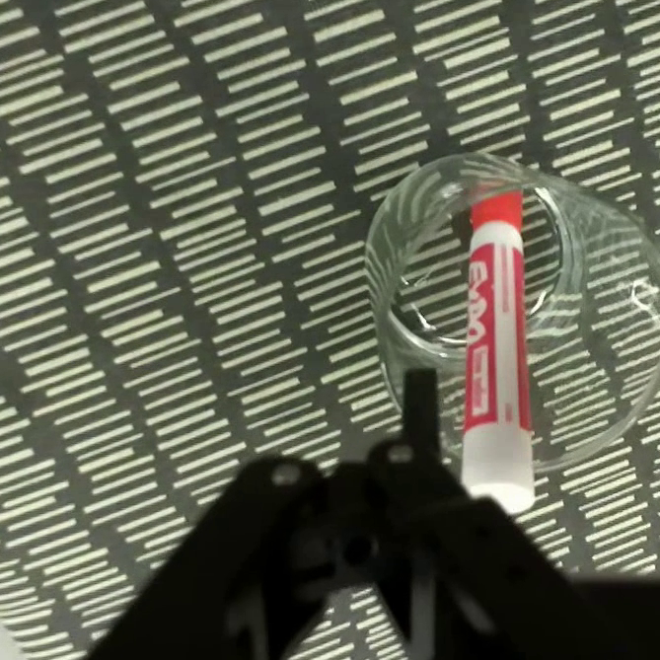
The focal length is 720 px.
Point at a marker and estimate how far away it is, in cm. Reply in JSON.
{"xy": [497, 337], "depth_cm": 20.4}
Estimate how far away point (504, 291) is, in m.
0.214
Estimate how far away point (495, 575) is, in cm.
8.7
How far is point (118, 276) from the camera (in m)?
0.252
